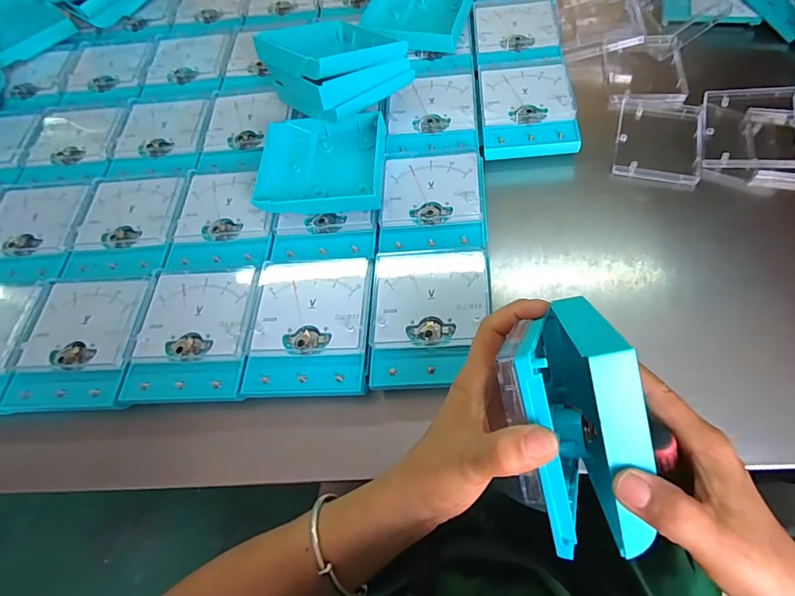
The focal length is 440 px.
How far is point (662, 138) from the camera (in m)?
0.462
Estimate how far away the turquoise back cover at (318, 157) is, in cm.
43.3
